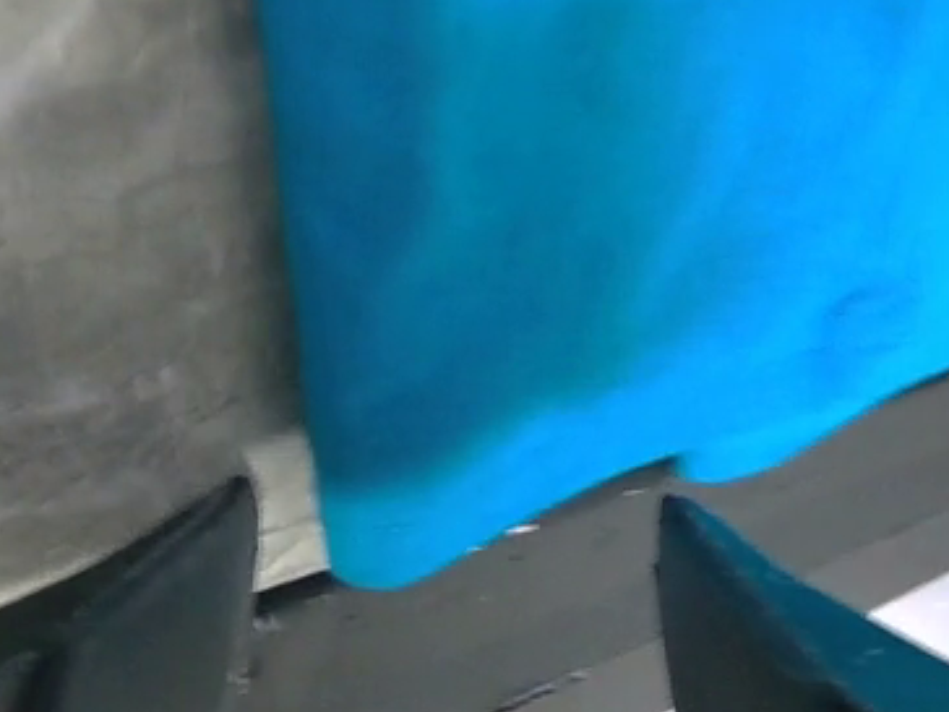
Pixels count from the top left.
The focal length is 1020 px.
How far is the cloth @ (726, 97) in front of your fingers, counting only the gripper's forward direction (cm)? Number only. 3.7
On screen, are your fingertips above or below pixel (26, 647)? above
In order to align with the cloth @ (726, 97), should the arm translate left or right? right
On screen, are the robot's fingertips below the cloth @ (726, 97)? yes
